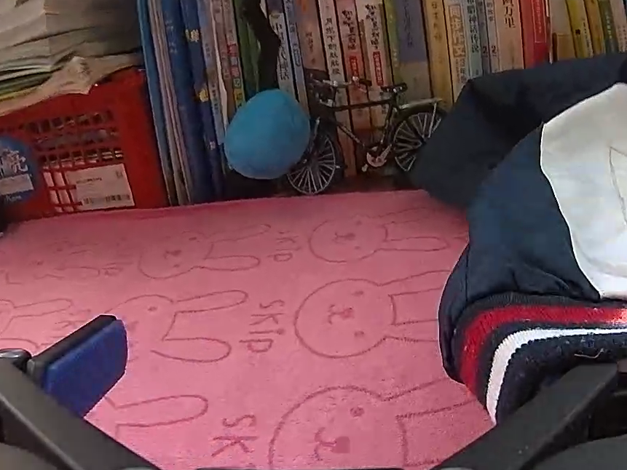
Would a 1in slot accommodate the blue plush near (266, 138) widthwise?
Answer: Nope
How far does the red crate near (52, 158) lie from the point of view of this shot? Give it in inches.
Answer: Maybe 19.7in.
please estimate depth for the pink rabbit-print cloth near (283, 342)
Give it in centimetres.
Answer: 29.8cm, roughly.
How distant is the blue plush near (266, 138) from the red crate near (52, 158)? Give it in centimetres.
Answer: 22.4cm or so.
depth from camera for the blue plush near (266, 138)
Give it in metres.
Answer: Approximately 0.446m.
